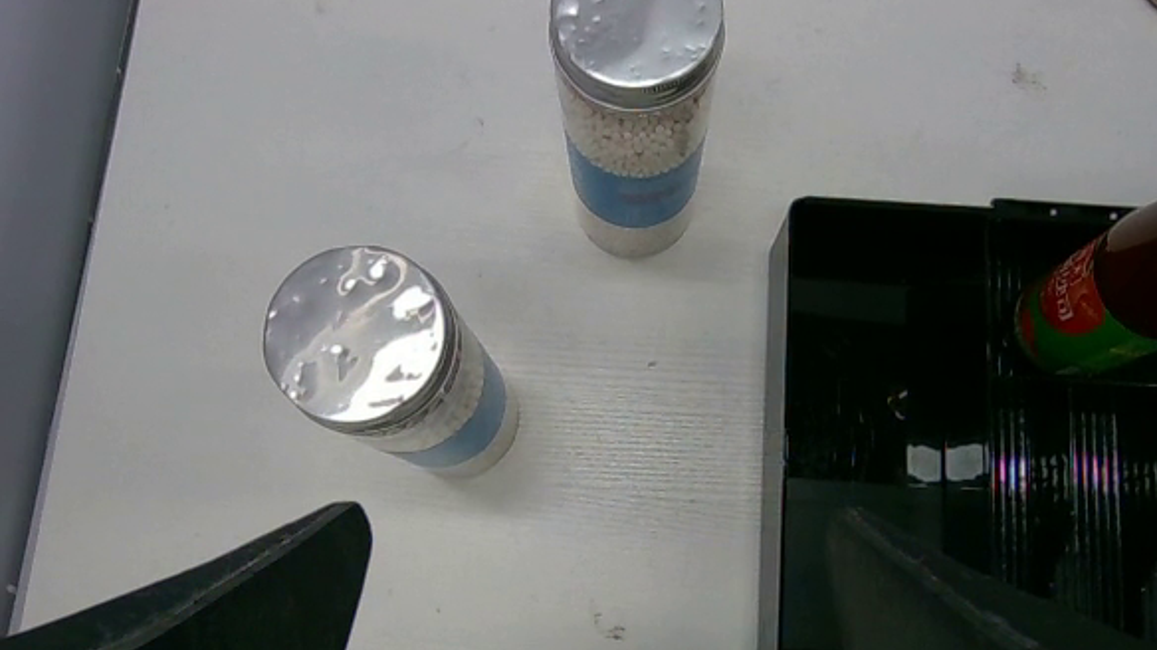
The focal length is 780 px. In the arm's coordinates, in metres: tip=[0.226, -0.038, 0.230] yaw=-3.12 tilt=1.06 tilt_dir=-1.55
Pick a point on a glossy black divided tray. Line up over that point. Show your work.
Glossy black divided tray: pixel (1106, 494)
Going straight down, the gripper lands at: (614, 550)
Offset right in the image ≈ 0.232 m
Offset up in the image ≈ 0.027 m
Image right, in the arm's axes = (cos(yaw), sin(yaw)) = (cos(-3.12), sin(-3.12)) = (-1.000, -0.022)
Image up, in the arm's axes = (-sin(yaw), cos(yaw)) = (0.022, -1.000)
Move = offset right × image right + offset up × image up = 0.232 × (-1.000, -0.022) + 0.027 × (0.022, -1.000) = (-0.231, -0.032) m
Target = tip + move = (0.226, -0.038) + (-0.231, -0.032) = (-0.005, -0.070) m
Distance to move = √((-0.231)² + (-0.032)²) = 0.233 m
Lined up already (within 0.02 m)? 0.233 ≥ 0.02, so no
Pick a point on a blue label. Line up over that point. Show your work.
Blue label: pixel (623, 201)
Going straight down, the gripper lands at: (614, 550)
Offset right in the image ≈ 0.003 m
Offset up in the image ≈ 0.144 m
Image right, in the arm's axes = (cos(yaw), sin(yaw)) = (cos(-3.12), sin(-3.12)) = (-1.000, -0.022)
Image up, in the arm's axes = (-sin(yaw), cos(yaw)) = (0.022, -1.000)
Move = offset right × image right + offset up × image up = 0.003 × (-1.000, -0.022) + 0.144 × (0.022, -1.000) = (0.000, -0.144) m
Target = tip + move = (0.226, -0.038) + (0.000, -0.144) = (0.226, -0.182) m
Distance to move = √(0.000² + (-0.144)²) = 0.144 m
Lined up already (within 0.02 m)? 0.144 ≥ 0.02, so no
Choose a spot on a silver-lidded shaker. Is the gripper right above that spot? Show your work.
Silver-lidded shaker: pixel (371, 351)
Going straight down, the gripper lands at: (614, 550)
Offset right in the image ≈ -0.072 m
Offset up in the image ≈ 0.055 m
Image right, in the arm's axes = (cos(yaw), sin(yaw)) = (cos(-3.12), sin(-3.12)) = (-1.000, -0.022)
Image up, in the arm's axes = (-sin(yaw), cos(yaw)) = (0.022, -1.000)
Move = offset right × image right + offset up × image up = -0.072 × (-1.000, -0.022) + 0.055 × (0.022, -1.000) = (0.073, -0.053) m
Target = tip + move = (0.226, -0.038) + (0.073, -0.053) = (0.299, -0.091) m
Distance to move = √(0.073² + (-0.053)²) = 0.090 m
Lined up (within 0.02 m)? 0.090 ≥ 0.02, so no
